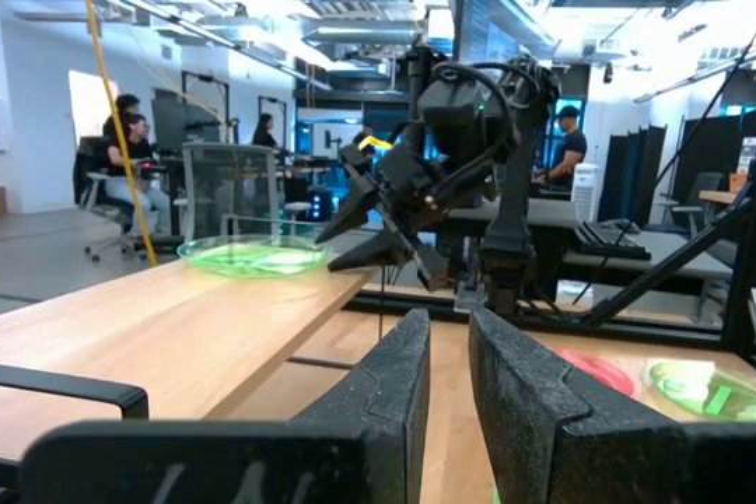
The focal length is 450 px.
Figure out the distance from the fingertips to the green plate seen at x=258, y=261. My estimate: 0.390 meters.
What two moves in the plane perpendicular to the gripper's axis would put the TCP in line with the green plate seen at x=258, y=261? Move 0.166 meters left and 0.107 meters down.
